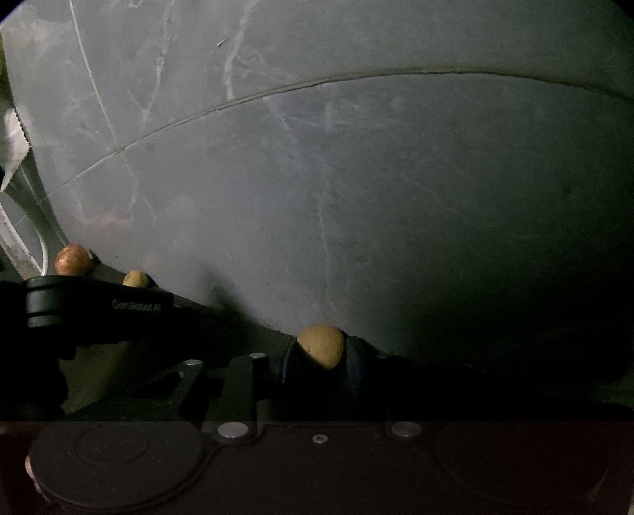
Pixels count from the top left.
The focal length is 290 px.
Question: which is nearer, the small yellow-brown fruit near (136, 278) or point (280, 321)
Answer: Closer: point (280, 321)

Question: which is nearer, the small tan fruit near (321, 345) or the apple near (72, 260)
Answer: Closer: the small tan fruit

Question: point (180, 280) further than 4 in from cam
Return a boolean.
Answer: true

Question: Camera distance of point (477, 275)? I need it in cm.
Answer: About 10.2 cm.

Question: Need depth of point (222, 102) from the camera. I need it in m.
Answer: 0.098 m or so.

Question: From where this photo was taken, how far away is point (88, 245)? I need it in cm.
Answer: Maybe 36.1 cm.

